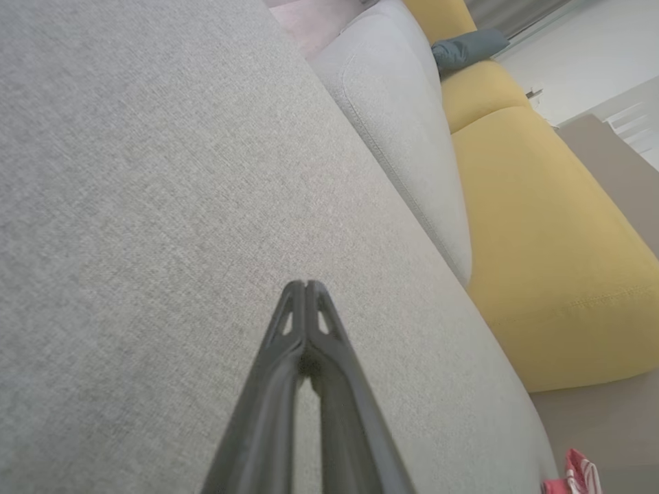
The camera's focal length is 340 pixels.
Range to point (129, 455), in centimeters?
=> 10.9 centimeters.
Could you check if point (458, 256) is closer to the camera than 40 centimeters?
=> No.
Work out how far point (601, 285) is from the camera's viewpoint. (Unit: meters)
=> 0.665 meters.
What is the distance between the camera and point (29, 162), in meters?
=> 0.111 meters.
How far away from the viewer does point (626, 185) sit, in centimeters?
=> 115.7 centimeters.
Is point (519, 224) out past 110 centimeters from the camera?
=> No.
